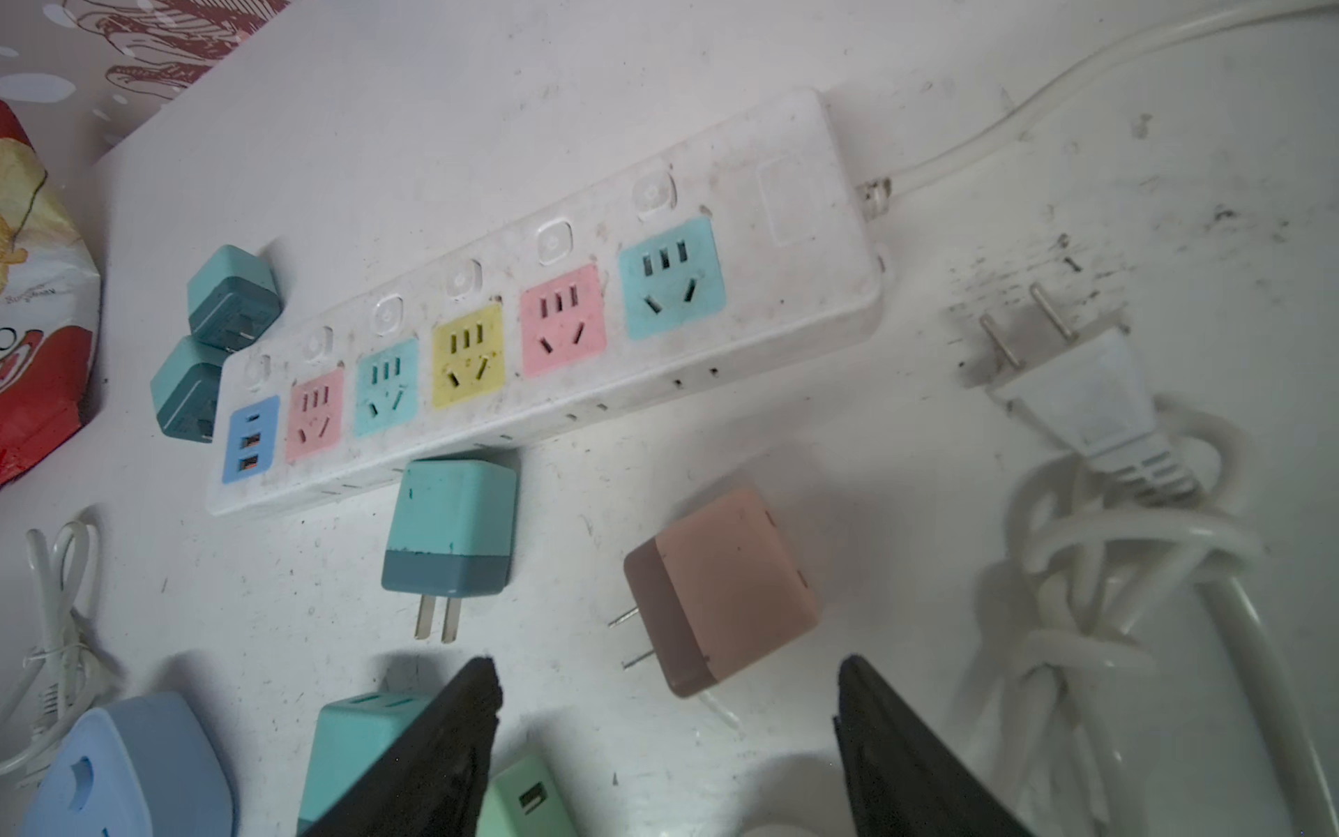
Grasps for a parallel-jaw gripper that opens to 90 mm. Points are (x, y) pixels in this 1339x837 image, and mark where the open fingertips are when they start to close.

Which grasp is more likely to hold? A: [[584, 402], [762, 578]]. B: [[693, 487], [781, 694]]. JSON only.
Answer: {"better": "B", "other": "finger_hits_object"}

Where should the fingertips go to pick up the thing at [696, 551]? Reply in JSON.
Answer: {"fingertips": [[639, 635], [824, 528]]}

